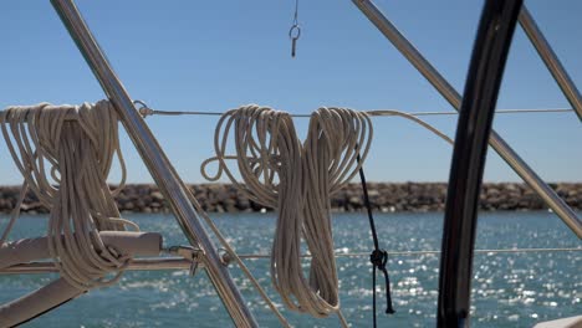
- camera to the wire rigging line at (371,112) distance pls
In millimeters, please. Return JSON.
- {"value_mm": 2341}
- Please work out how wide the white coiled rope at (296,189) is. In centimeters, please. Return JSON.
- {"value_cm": 26.2}
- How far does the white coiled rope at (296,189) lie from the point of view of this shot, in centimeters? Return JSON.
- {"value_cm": 221.8}
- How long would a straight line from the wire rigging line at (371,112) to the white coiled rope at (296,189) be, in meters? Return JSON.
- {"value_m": 0.225}
